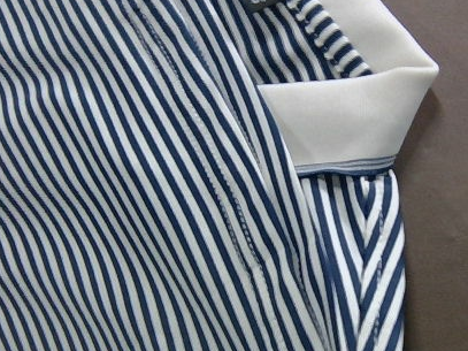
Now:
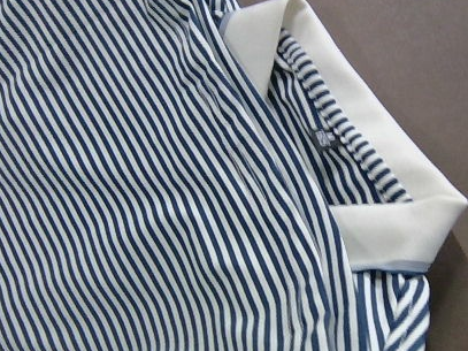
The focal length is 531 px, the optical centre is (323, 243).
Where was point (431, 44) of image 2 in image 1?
out of view
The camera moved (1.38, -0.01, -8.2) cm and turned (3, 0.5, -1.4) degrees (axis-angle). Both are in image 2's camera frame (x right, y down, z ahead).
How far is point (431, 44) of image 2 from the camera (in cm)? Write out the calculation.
In image 1: out of view, so can't triangulate
Depth ≈ 29.1 cm
